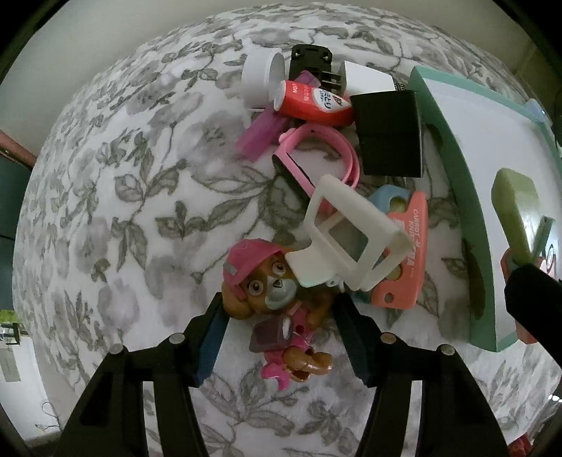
Is the spot at pixel (302, 74) less than 0.05 m away from where the picture was taken?
A) Yes B) No
=> B
From this vantage point, how far off is the spot at pixel (204, 288)?
A) 0.129 m B) 0.272 m C) 0.062 m D) 0.029 m
=> A
Find the distance between the spot at pixel (391, 100) and the camera.
A) 0.145 m B) 0.084 m C) 0.028 m D) 0.049 m
=> B
What depth does the camera see the spot at pixel (338, 201) at?
A) 0.183 m B) 0.090 m C) 0.044 m D) 0.370 m
=> B
